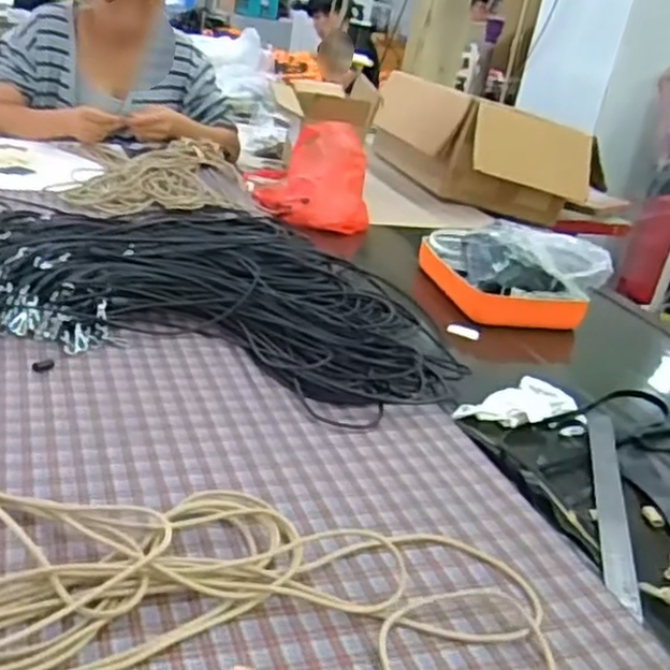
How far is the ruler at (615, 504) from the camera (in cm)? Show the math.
Edges: (594, 411), (625, 608)
Physical size ≈ 18.8 cm
Apparent size = √((625 − 594)² + (608 − 411)²) = 199 px
Focal length ≈ 780 px
Distance from the camera = focal length × physical size ÷ apparent size = 780 × 18.8 ÷ 199 = 73.7 cm
